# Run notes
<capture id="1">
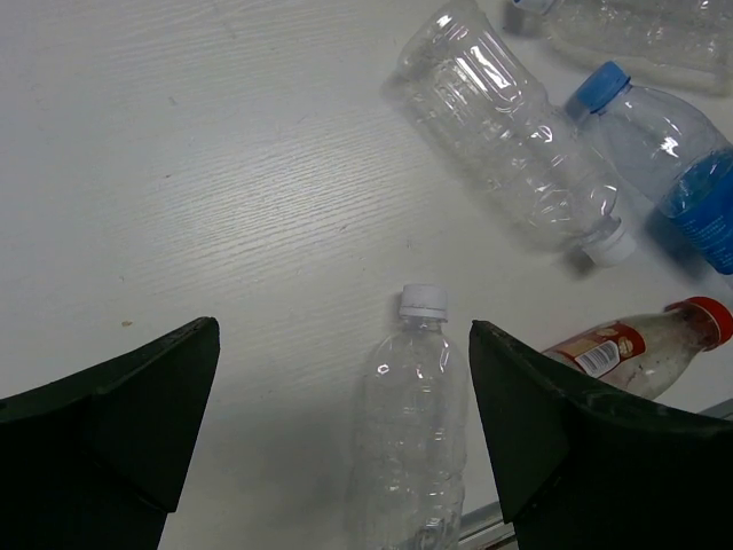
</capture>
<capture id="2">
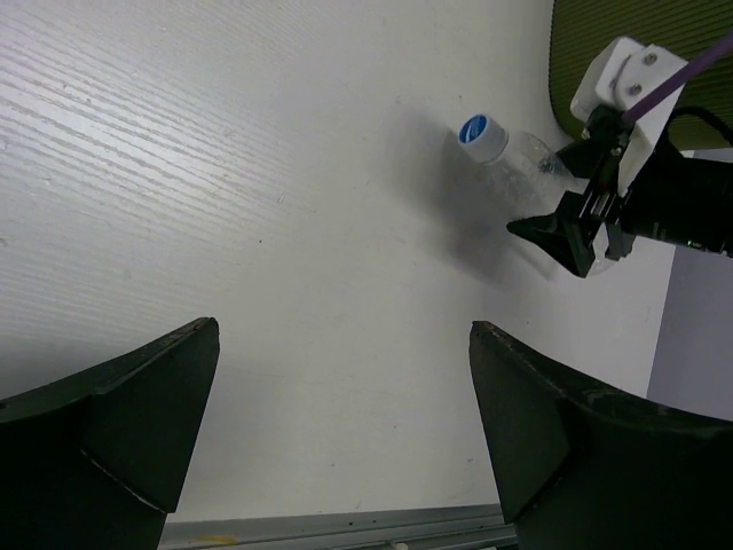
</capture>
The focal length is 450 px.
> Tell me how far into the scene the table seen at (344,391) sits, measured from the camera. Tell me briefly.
Looks like 32cm.
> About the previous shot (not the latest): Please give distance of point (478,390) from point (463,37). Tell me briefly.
approx 24cm
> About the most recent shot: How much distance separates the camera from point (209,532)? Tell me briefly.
Somewhere near 27cm.
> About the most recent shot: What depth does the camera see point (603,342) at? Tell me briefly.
Roughly 57cm from the viewpoint.
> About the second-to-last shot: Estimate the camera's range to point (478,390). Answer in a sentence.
It's about 14cm away.
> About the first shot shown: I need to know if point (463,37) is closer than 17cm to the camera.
no
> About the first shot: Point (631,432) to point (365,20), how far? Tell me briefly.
About 34cm.
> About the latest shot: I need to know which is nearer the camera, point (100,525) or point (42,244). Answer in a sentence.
Point (100,525) is the nearer one.
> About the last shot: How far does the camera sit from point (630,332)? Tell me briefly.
Roughly 61cm.
